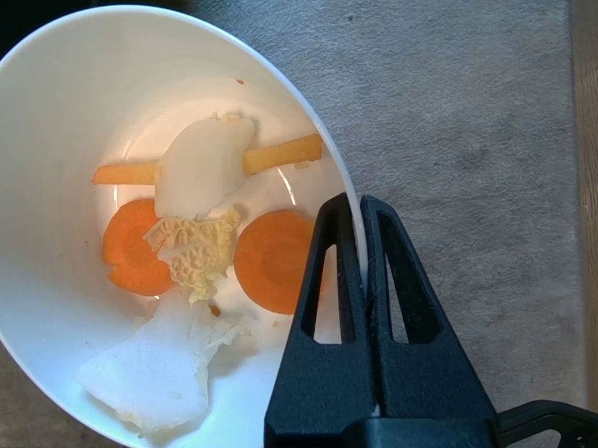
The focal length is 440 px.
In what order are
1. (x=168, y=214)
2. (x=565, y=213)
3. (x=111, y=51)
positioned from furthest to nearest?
(x=565, y=213) → (x=168, y=214) → (x=111, y=51)

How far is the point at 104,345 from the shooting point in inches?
6.15

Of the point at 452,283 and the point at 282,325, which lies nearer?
the point at 282,325

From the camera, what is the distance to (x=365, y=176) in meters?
0.732

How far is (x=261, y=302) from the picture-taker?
0.501ft

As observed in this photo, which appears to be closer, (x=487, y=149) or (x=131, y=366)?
(x=131, y=366)

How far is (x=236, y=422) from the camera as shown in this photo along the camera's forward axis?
0.141 meters

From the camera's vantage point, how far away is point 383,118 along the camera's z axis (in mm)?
718

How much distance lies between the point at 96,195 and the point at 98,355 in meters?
0.057

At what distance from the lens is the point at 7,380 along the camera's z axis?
963mm

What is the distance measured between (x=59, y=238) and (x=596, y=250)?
2.539 feet

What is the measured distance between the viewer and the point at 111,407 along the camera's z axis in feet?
0.456

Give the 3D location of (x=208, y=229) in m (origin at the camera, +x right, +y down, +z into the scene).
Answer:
(-0.031, 0.002, 0.151)

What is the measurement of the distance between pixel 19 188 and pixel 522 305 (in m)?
0.755

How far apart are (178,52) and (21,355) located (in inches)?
4.06

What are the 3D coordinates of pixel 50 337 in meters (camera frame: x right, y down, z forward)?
(-0.081, 0.037, 0.145)

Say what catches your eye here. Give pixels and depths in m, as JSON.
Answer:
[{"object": "dish", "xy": [44, 148], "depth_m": 0.144}, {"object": "scraps", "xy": [199, 243], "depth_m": 0.151}]

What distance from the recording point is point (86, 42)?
12.0 centimetres
